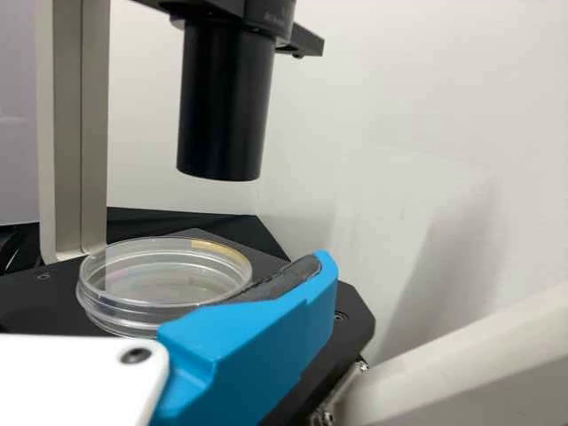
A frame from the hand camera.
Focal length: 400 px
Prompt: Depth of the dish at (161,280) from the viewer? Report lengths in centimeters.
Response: approx. 22.4cm

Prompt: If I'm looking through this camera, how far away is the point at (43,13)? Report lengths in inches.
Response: approx. 9.5in

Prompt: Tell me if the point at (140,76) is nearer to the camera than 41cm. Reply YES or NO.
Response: NO

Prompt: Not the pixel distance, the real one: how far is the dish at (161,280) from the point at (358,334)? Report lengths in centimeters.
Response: approx. 11.1cm

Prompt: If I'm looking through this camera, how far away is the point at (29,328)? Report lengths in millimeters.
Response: approx. 174mm

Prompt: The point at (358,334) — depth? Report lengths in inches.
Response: approx. 8.1in

